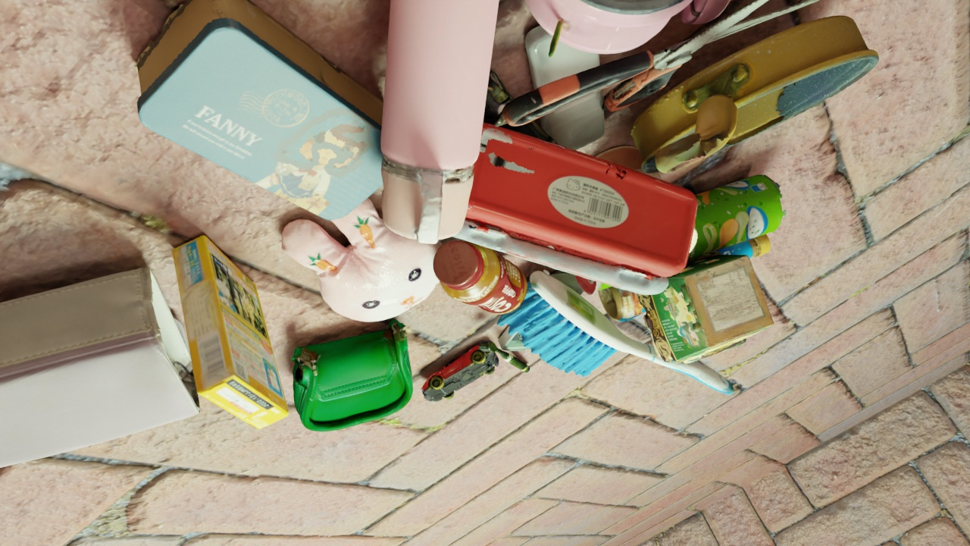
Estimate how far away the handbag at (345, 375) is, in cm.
75.1
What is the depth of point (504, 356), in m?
0.881
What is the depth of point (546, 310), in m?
0.843
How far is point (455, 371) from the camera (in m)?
0.865
